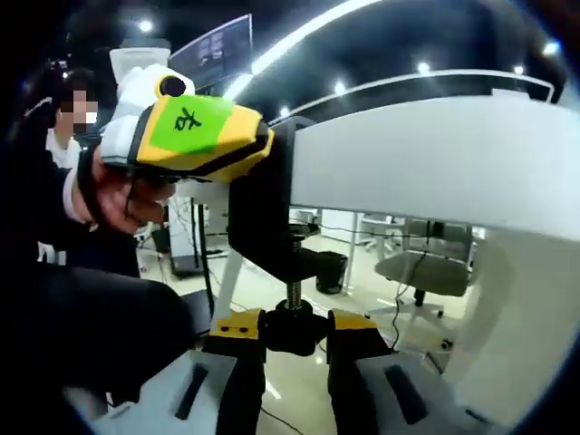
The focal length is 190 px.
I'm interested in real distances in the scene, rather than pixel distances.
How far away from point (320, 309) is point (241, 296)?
0.577m

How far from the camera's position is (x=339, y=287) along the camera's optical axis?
1.413 metres

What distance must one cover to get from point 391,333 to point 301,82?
3.811 metres

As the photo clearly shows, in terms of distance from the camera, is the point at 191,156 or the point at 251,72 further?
the point at 251,72

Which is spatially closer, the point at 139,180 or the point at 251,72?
the point at 139,180

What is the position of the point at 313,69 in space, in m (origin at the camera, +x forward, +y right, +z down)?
(2.492, 0.227, -2.509)

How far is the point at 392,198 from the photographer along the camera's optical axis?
3.4cm

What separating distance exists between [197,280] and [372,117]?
1.777 m

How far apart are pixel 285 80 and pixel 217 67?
9.469ft

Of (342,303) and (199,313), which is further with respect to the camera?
(342,303)

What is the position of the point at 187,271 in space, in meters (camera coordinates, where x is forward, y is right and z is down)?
(1.498, -1.036, 0.488)

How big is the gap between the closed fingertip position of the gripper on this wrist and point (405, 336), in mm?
1051

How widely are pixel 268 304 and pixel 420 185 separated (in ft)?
4.378

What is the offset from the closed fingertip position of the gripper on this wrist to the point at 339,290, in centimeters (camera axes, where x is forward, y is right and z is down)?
(129.1, 30.3, 51.4)

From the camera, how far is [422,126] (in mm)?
29

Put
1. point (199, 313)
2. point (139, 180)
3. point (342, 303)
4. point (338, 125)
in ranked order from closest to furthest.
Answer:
point (338, 125)
point (139, 180)
point (199, 313)
point (342, 303)

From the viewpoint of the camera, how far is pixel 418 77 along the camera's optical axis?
6.092 ft

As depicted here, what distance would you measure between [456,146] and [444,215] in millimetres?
13

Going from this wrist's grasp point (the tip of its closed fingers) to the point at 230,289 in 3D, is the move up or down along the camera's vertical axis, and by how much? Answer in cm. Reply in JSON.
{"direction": "down", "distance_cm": 22.4}

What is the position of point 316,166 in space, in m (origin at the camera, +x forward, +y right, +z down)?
(0.050, 0.005, -0.014)

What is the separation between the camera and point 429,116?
0.027 m

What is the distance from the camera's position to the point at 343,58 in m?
2.114

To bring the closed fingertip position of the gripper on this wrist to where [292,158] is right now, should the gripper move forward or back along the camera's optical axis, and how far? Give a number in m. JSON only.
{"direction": "back", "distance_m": 0.072}

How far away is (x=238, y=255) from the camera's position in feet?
2.156

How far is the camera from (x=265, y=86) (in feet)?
10.041

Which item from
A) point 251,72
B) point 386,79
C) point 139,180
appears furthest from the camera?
point 386,79

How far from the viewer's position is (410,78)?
1.966m
